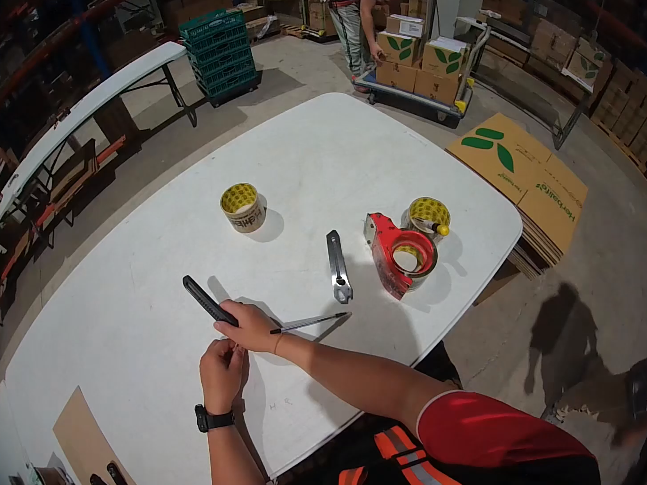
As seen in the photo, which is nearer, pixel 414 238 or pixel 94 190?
pixel 414 238

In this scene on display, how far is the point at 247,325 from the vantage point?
409 millimetres

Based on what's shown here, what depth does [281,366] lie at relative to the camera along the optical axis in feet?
1.42

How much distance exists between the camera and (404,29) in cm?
152.0

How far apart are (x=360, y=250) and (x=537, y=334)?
4.169 feet

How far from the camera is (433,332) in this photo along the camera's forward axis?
436 mm

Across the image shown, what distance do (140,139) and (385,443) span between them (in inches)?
112.65

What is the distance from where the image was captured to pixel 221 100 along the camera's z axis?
88.14 inches

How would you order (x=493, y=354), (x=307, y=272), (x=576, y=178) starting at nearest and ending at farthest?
1. (x=307, y=272)
2. (x=576, y=178)
3. (x=493, y=354)

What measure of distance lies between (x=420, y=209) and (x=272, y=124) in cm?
52.6

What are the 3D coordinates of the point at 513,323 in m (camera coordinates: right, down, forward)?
(0.994, 0.414, 1.123)

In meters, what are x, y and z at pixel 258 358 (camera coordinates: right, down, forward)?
(-0.117, 0.205, 0.442)

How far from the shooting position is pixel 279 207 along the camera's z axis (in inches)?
23.40

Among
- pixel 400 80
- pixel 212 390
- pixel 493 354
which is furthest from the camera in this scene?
pixel 400 80

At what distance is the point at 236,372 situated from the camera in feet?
1.26

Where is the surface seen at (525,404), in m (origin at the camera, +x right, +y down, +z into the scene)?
(0.971, 0.776, 0.859)

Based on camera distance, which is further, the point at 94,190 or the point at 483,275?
the point at 94,190

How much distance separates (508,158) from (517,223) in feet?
0.93

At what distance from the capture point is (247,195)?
0.58 metres

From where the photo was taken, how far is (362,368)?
1.193 ft

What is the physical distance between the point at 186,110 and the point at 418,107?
2076mm

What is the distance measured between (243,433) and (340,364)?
0.725 ft

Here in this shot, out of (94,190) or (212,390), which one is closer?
(212,390)
